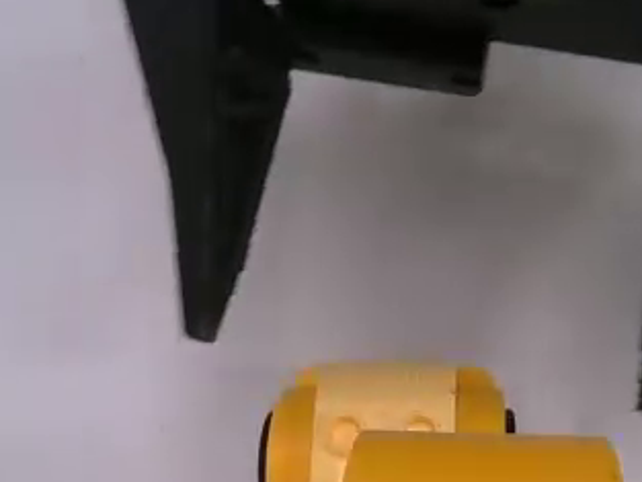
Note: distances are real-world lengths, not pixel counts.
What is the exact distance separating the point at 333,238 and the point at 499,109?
0.230 ft

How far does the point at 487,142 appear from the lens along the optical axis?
25.4 centimetres

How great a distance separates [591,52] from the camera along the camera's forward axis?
0.552ft

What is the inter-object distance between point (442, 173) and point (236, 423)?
9.8cm

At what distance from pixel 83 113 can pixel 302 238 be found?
0.09m

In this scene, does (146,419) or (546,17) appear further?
(146,419)

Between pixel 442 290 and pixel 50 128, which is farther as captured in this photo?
pixel 50 128

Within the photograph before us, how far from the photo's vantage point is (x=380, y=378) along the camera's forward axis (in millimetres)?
187

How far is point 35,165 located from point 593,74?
184 mm

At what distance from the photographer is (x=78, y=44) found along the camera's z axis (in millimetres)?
299

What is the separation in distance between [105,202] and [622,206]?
0.16 metres

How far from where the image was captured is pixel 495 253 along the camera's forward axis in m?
0.23

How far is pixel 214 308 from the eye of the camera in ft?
0.56

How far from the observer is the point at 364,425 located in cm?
17.8

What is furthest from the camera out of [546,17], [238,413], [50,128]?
[50,128]

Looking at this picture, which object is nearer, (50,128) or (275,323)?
(275,323)

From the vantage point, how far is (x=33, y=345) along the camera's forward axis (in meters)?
0.24

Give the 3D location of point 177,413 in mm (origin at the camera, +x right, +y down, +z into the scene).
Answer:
(-39, 48, 228)

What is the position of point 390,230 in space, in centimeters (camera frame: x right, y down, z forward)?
(2.2, -0.3, 24.4)

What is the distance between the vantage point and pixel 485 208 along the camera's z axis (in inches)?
9.56

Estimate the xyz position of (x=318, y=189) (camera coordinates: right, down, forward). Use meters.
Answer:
(0.000, -0.016, 0.255)

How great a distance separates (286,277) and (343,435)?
0.241 ft

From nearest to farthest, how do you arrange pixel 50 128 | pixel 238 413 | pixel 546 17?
1. pixel 546 17
2. pixel 238 413
3. pixel 50 128
